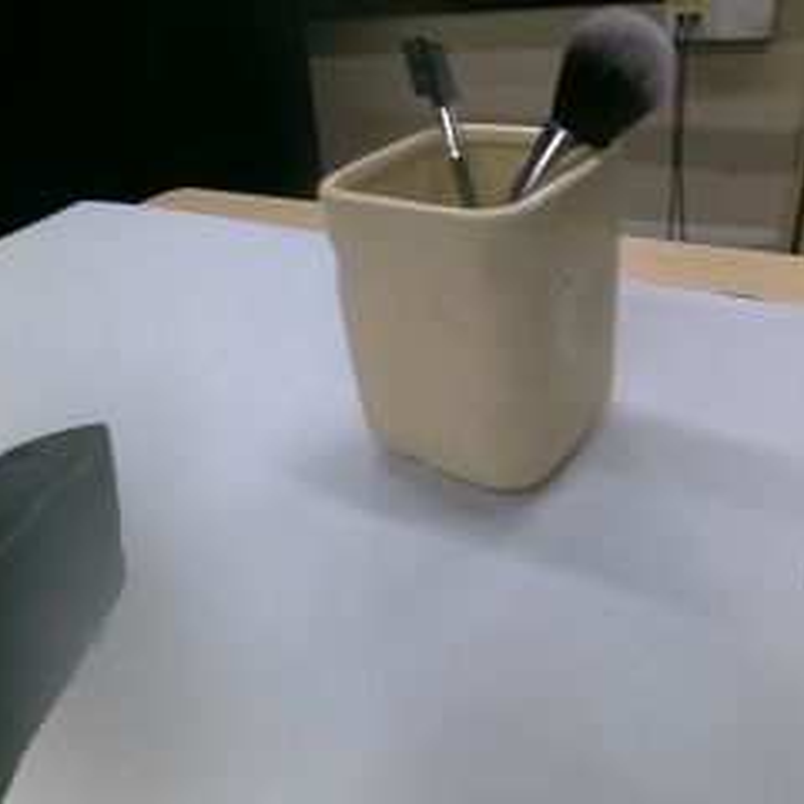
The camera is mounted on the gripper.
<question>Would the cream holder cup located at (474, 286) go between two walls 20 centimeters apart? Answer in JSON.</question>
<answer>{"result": true}</answer>
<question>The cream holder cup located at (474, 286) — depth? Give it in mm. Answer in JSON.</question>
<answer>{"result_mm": 214}</answer>
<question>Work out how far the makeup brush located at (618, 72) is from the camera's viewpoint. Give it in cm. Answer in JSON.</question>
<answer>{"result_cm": 21.7}</answer>
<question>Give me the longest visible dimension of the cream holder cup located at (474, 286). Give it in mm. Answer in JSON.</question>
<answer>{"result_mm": 134}</answer>
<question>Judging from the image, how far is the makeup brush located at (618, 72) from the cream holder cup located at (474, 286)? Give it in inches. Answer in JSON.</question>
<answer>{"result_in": 3.1}</answer>
